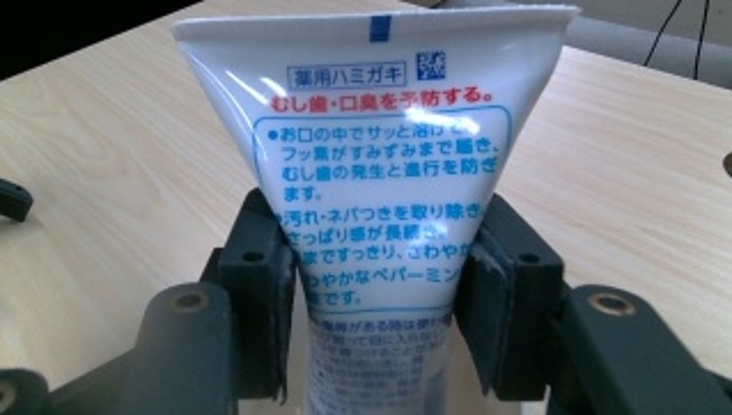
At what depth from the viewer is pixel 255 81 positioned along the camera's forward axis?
2.94 inches

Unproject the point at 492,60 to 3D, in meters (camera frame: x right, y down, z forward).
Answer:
(0.019, -0.022, 0.076)

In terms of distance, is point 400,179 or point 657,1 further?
point 657,1

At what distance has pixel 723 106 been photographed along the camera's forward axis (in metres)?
0.358

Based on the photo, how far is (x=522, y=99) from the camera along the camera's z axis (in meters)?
0.078

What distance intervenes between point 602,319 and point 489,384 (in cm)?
2.3

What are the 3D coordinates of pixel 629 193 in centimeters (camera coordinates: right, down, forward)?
(15.2, -0.8, 30.0)

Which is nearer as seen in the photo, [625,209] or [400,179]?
[400,179]

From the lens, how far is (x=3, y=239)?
0.975 ft

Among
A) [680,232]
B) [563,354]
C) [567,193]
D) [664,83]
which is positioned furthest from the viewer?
[664,83]

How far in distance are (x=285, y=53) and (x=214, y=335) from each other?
0.136 ft

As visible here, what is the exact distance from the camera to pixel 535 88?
3.10 inches

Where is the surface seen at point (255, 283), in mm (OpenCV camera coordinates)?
(-16, 11, 72)

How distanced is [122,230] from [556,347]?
0.935 feet

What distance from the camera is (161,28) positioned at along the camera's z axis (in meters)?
0.517

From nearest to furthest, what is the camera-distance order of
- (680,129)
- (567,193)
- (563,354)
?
(563,354) → (567,193) → (680,129)

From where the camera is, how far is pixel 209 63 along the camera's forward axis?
74 millimetres

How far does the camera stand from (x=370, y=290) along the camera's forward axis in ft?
0.273

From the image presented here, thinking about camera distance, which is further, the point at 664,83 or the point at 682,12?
the point at 682,12

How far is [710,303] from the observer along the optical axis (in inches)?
9.67

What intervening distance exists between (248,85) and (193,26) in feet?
0.040

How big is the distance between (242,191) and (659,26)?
128.7 cm
